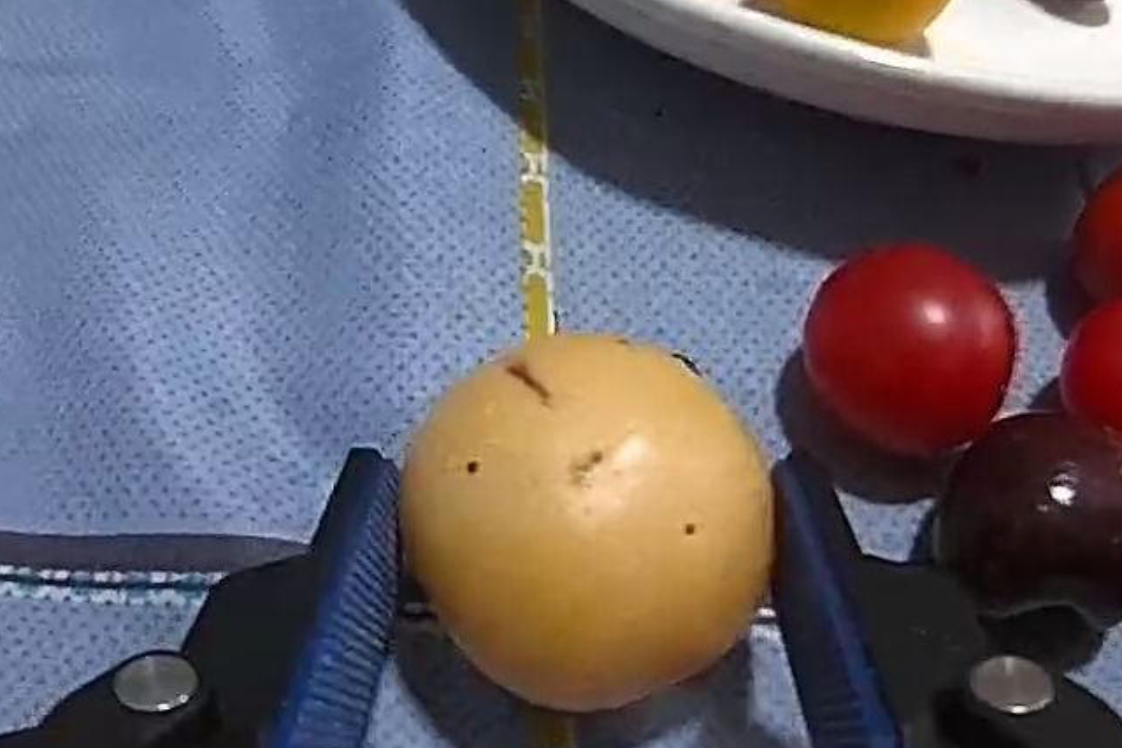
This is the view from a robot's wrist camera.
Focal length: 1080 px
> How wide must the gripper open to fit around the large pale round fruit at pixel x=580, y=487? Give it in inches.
Probably around 1.5 in.
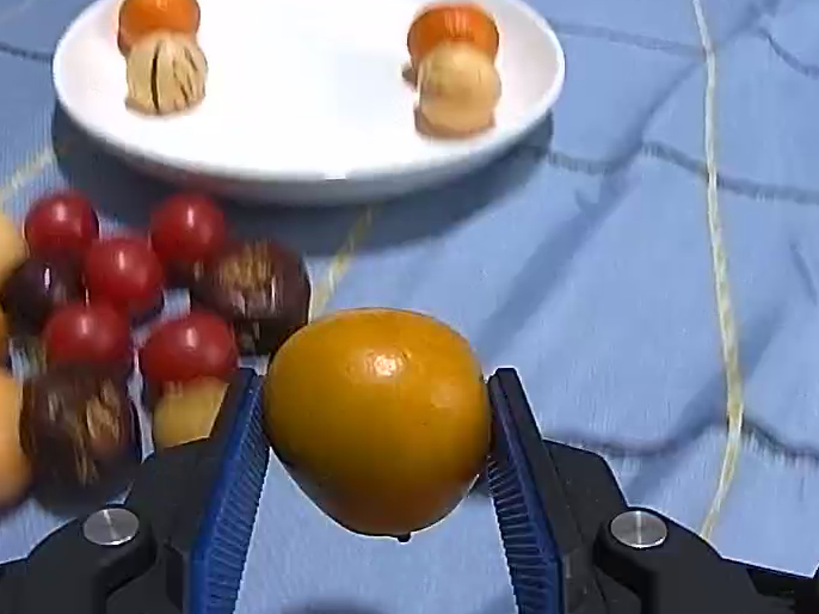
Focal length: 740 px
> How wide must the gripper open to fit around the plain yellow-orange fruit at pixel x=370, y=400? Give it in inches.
Probably around 1.3 in.
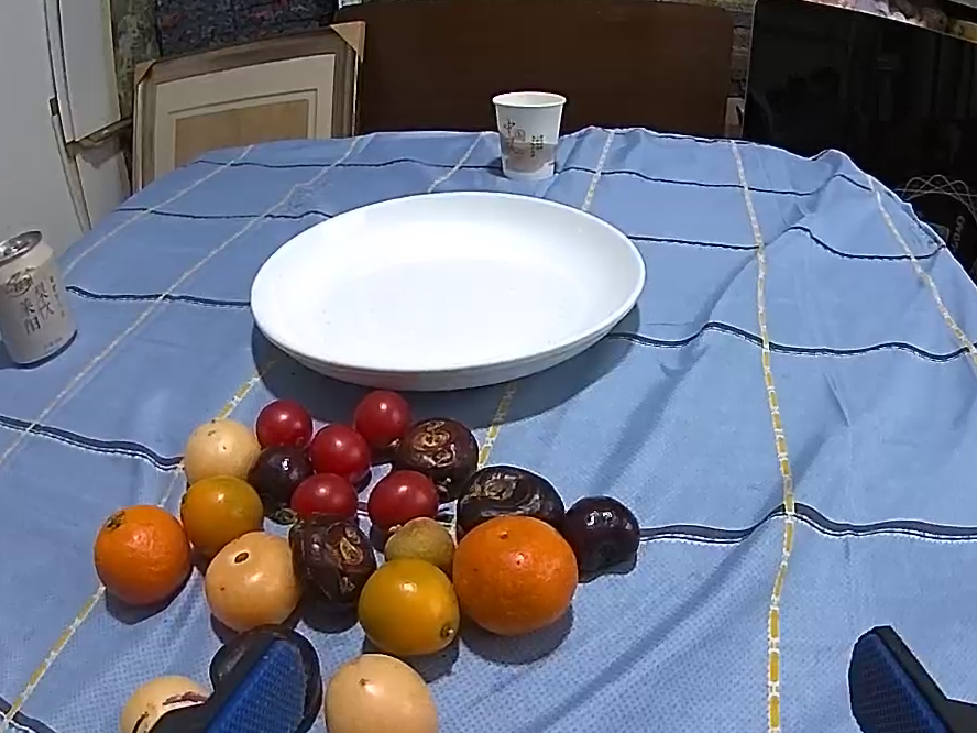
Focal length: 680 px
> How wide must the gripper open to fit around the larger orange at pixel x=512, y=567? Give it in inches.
Probably around 1.8 in.
